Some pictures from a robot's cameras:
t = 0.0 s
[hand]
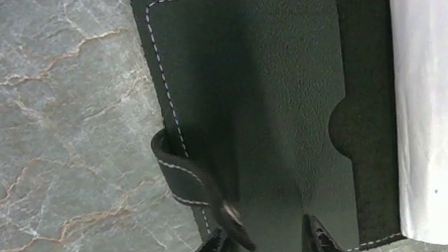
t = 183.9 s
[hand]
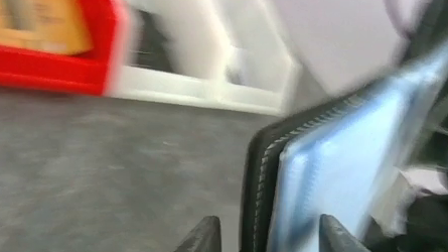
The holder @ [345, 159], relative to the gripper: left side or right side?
right
